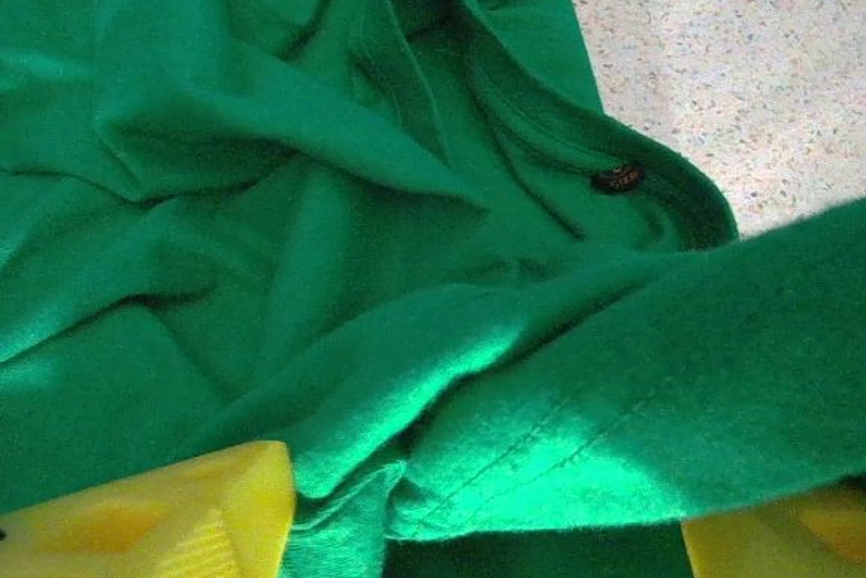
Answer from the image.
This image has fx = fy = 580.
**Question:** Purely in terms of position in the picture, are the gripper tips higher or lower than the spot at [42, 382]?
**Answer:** Lower.

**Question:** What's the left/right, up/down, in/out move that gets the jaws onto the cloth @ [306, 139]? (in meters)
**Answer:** Left 0.050 meters / up 0.031 meters / forward 0.088 meters.

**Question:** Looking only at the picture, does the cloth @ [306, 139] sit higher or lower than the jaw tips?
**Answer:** Higher.

